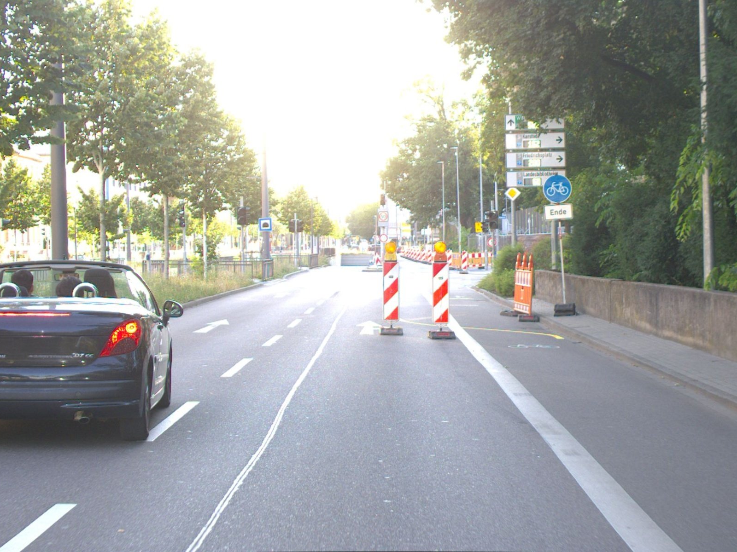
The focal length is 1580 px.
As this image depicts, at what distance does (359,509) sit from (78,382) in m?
2.79

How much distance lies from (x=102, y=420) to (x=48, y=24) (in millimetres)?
15328

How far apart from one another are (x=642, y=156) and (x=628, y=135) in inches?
23.6

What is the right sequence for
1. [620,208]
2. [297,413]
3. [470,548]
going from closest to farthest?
1. [470,548]
2. [297,413]
3. [620,208]

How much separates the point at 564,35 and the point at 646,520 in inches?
784

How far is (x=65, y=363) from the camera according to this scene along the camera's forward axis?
11.1 meters

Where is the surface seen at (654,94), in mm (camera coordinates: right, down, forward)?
(6020, -3806, 33187)

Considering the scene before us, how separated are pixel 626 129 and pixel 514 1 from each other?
4.75m

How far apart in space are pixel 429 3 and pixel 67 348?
21.9 m

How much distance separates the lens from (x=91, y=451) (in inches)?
453

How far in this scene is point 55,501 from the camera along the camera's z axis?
9.41 metres

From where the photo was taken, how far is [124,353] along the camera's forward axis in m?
11.2

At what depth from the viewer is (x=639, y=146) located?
3463 centimetres

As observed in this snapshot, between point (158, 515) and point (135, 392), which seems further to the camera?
point (135, 392)

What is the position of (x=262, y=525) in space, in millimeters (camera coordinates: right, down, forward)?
(-581, 1365, 8679)

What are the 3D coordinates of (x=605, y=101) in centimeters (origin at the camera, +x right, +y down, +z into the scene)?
(427, -312, 2835)

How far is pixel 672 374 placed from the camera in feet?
61.0

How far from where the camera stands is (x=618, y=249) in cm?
3996

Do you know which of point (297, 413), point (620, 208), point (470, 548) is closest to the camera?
point (470, 548)

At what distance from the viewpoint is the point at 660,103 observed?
31972mm

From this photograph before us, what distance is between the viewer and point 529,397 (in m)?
15.8

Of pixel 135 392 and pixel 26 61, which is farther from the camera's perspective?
pixel 26 61

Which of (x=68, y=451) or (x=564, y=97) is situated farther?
(x=564, y=97)
